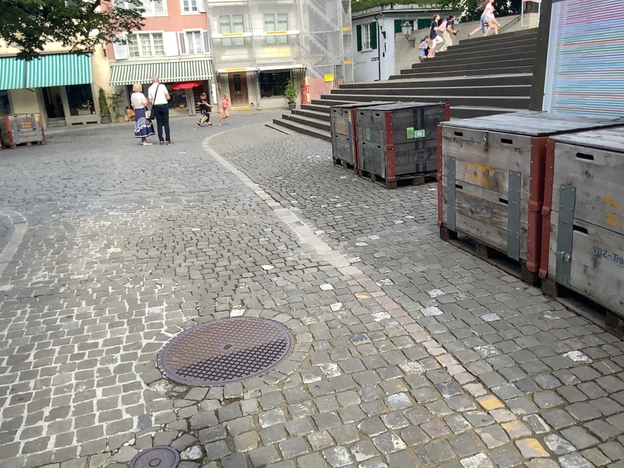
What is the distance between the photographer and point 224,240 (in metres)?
4.84

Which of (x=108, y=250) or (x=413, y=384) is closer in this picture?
(x=413, y=384)

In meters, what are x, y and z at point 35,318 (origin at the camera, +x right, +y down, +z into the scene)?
(-1.74, 0.53, 3.37)

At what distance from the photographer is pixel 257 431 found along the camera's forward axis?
2.20 m

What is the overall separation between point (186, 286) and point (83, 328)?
792mm

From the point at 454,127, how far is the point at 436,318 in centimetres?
161

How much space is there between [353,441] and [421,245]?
247cm

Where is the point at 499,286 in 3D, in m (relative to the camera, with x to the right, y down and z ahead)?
(1.19, 0.33, 3.40)

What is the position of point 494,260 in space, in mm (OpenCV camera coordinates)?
(1291, 189, 3798)

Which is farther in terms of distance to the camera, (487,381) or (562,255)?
(562,255)

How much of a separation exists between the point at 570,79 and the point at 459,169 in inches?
46.8

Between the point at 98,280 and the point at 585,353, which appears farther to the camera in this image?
the point at 98,280

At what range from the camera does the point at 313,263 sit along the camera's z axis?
4.14 metres

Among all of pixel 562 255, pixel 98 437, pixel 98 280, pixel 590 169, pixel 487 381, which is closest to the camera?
pixel 98 437

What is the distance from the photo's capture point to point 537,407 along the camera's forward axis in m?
2.24

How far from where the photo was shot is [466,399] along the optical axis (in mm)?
2318

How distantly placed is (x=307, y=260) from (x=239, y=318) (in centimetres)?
110

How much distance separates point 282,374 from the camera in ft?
8.60

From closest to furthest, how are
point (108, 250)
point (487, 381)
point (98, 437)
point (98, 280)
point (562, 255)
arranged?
point (98, 437) < point (487, 381) < point (562, 255) < point (98, 280) < point (108, 250)

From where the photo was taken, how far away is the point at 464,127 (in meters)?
3.88

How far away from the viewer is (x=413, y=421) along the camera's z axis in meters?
2.19

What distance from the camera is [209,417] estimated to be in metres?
2.32

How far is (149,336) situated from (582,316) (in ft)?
7.96
